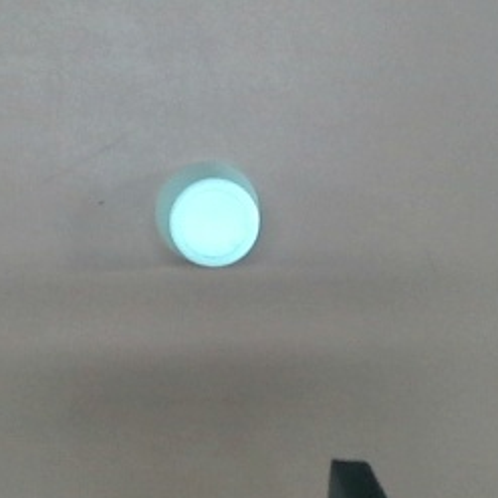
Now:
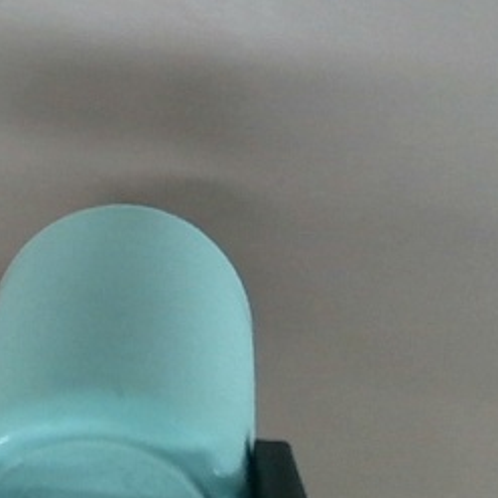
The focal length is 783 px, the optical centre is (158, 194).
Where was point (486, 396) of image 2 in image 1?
[297, 225]
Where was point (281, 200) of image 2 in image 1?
[154, 125]
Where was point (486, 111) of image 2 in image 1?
[256, 59]
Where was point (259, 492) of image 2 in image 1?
on the gripper
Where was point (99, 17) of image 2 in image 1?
[42, 41]
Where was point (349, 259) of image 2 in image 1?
[199, 153]
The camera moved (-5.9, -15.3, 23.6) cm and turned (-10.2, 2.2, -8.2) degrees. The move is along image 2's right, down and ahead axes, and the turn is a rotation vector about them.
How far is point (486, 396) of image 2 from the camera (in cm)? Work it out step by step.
In image 1: (297, 225)
Lens distortion: small
Without the rotation = (297, 225) rotated by (10.2, -2.2, 8.2) degrees = (271, 103)
Parallax in y = 103 - 396 = -293 px
Pixels from centre = 103 - 194 = -91 px
Depth = (focal length * move down - pixels from centre * move ahead) / parallax = (783 * (-15.3) - (-91) * 23.6) / (-293) = (-11979.9 - (-2147.6)) / (-293) = -9832.3 / (-293) = 33.6 cm
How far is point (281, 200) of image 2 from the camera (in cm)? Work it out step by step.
In image 1: (154, 125)
Lens distortion: small
Without the rotation = (154, 125) rotated by (10.2, -2.2, 8.2) degrees = (144, -21)
Parallax in y = -21 - 200 = -221 px
Pixels from centre = -21 - 194 = -215 px
Depth = (focal length * move down - pixels from centre * move ahead) / parallax = (783 * (-15.3) - (-215) * 23.6) / (-221) = (-11979.9 - (-5074)) / (-221) = -6905.9 / (-221) = 31.2 cm
